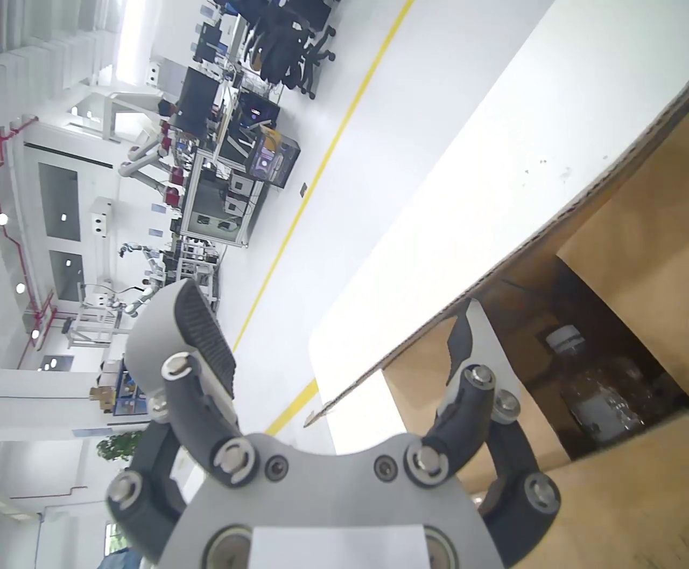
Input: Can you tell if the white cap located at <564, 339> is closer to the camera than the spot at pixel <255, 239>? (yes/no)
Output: yes
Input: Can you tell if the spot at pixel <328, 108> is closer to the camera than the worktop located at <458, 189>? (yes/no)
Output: no
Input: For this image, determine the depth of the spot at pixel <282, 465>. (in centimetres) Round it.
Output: approx. 6 centimetres
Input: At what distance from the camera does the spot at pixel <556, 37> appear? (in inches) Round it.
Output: approx. 12 inches
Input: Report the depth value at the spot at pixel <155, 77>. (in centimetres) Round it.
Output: approx. 423 centimetres
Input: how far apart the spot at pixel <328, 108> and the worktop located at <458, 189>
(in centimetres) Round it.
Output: approx. 228 centimetres
